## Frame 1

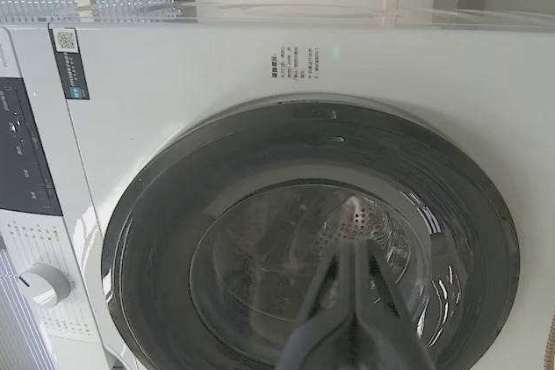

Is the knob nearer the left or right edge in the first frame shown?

left

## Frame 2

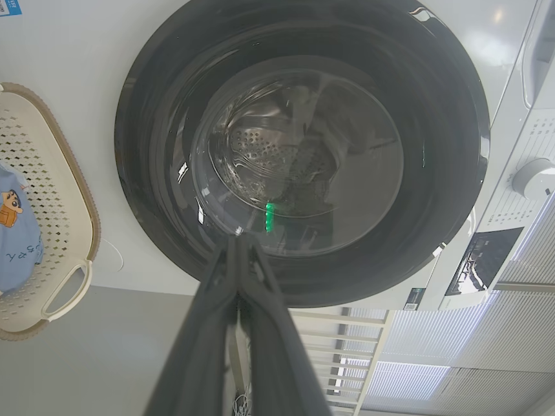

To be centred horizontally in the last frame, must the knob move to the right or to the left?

left

